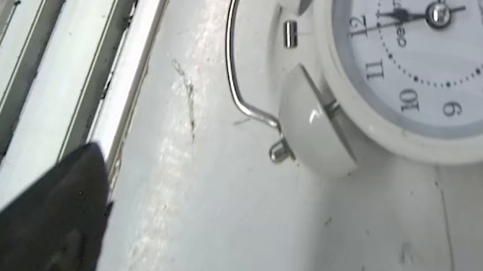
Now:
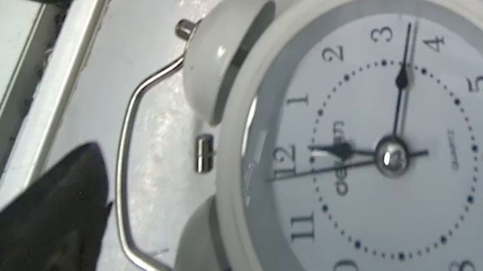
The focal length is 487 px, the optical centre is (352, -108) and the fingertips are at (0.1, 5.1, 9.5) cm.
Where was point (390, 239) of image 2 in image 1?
[439, 73]
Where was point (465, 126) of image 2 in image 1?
out of view
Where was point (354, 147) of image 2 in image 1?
[409, 12]
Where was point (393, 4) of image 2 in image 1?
out of view
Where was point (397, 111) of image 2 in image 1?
out of view
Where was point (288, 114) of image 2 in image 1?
out of view
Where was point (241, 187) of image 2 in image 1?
[334, 42]
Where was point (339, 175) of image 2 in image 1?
[399, 33]
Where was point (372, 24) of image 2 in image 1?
out of view
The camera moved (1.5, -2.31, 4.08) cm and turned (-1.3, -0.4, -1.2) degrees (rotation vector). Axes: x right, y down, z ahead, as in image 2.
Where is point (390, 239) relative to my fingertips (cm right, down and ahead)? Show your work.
Same point in image 1: (439, 73)
Lens distortion: small
Corrected for the turn = (439, 73) rotated by (1.3, 0.4, 1.2) degrees = (438, 63)
Shift in y = 63 - 239 = -176 px
Pixels from centre = 63 - (-108) = 171 px
Depth = (focal length * move down - pixels from centre * move ahead) / shift = (487 * (-2.31) - 171 * 4.08) / (-176) = (-1124.97 - 697.68) / (-176) = -1822.65 / (-176) = 10.4 cm
Right of the camera: about 0.8 cm
Down from the camera: about 7.0 cm
Offset = (right, down, depth) - fingertips = (0.8, 7.0, 10.4) - (0.1, 5.1, 9.5) = (0.7, 1.9, 0.9) cm
If I closed now, would that point be between the fingertips? no
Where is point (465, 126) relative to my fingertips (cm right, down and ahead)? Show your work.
Same point in image 1: out of view, so can't triangulate
Depth by eye: about 10.6 cm
Right of the camera: about 2.5 cm
Down from the camera: about 4.7 cm
Offset = (right, down, depth) - fingertips = (2.5, 4.7, 10.6) - (0.1, 5.1, 9.5) = (2.4, -0.4, 1.1) cm
If I closed now, would that point be between the fingertips? maybe
